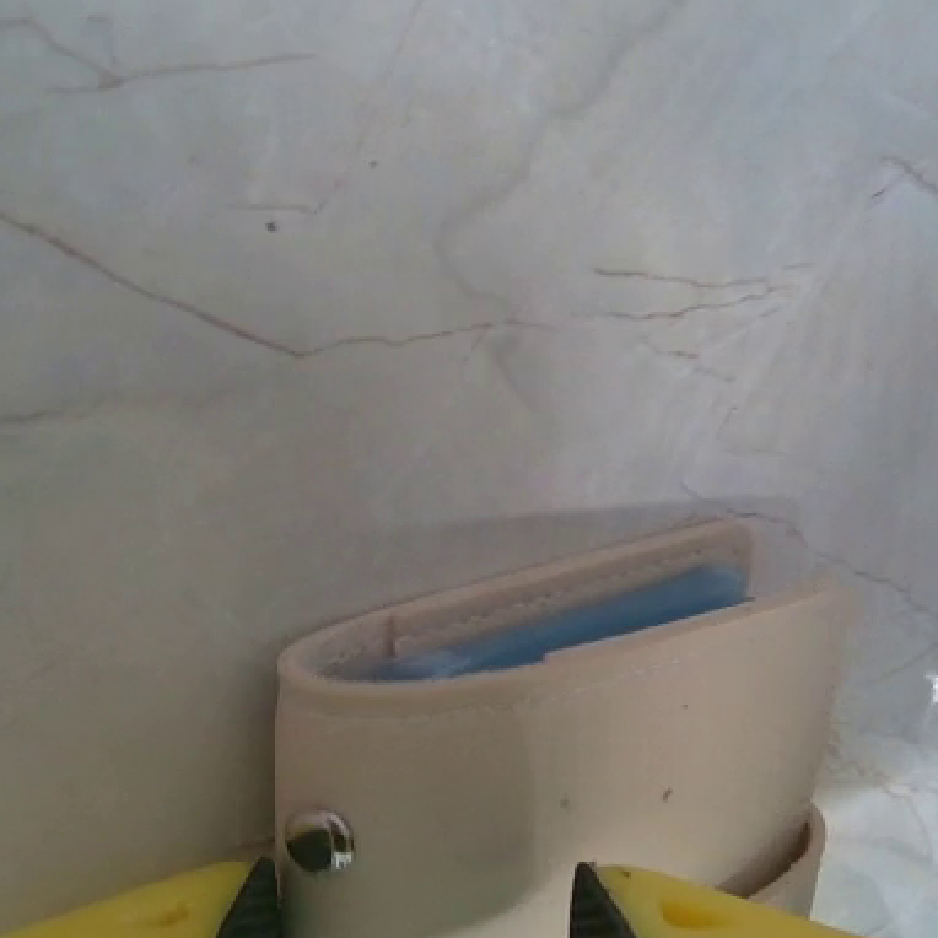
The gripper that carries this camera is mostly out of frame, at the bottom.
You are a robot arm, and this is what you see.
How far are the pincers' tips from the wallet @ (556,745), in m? I'd put it at 0.02 meters.
